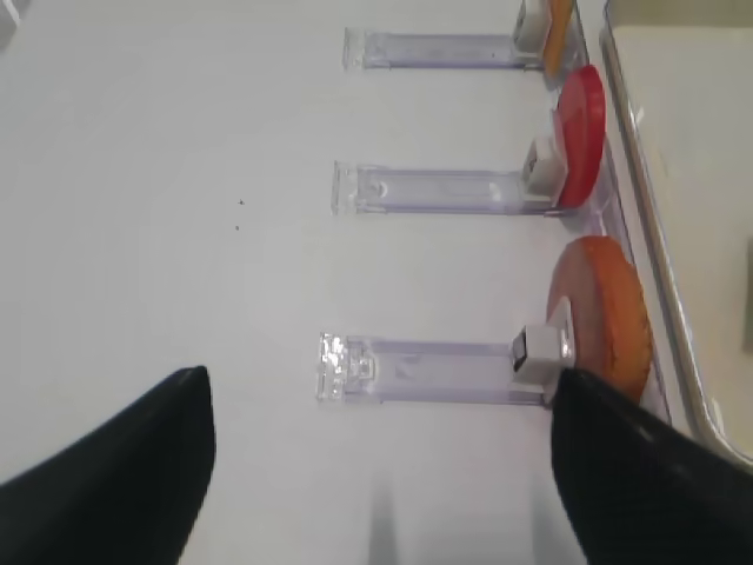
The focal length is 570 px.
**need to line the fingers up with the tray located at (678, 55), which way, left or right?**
From what I can see, right.

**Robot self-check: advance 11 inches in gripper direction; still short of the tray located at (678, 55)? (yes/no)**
Yes

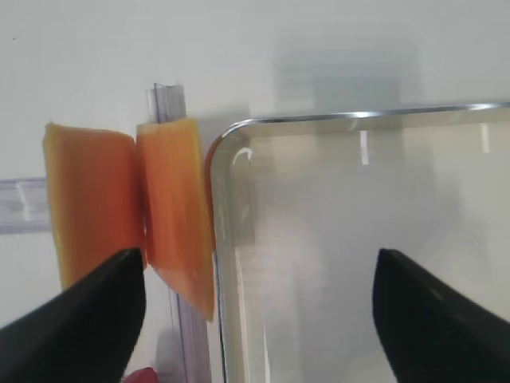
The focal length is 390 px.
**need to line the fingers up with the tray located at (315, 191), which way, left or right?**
From what I can see, right.

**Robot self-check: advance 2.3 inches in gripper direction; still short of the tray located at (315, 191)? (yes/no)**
Yes

